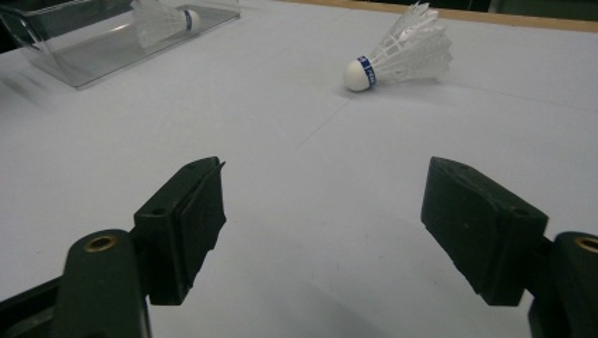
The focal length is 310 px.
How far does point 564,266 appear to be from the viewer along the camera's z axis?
0.062 meters

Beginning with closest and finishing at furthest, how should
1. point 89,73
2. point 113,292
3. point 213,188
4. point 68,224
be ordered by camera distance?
1. point 113,292
2. point 213,188
3. point 68,224
4. point 89,73

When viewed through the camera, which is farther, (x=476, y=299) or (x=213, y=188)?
(x=476, y=299)

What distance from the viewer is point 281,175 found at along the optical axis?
0.198 m

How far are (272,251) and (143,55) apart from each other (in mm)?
318

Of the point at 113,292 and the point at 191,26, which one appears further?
the point at 191,26

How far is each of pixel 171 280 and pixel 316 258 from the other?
94 mm

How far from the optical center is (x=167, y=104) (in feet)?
0.915

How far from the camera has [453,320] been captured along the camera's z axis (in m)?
0.126

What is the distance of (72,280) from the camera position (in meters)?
0.054

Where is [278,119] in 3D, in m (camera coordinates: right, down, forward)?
(-0.015, -0.041, 0.246)

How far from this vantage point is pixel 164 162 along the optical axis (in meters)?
0.220

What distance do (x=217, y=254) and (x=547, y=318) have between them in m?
0.135

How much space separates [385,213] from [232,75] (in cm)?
21.8

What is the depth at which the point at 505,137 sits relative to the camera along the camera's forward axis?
206 mm

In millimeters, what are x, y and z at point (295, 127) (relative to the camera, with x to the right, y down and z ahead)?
(-2, -33, 235)

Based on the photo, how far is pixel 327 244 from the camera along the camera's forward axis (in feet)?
0.519

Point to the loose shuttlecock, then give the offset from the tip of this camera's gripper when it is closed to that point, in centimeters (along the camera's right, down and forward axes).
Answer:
(402, 48), offset (7.2, -10.2, 12.4)

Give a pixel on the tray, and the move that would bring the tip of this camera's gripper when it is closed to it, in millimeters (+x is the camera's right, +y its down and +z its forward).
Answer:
[85,69], offset (-231, -113, 205)
